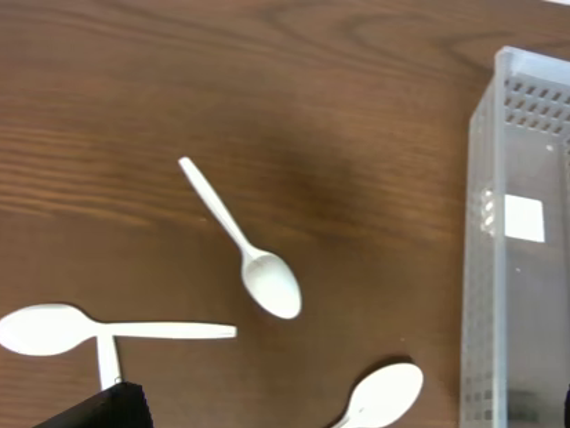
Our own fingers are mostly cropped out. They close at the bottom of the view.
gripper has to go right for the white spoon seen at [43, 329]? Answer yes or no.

No.

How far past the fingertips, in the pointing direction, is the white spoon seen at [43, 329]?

Something like 19 centimeters.

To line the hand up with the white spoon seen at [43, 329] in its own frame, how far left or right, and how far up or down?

Move 22 centimeters to the left and 12 centimeters down.

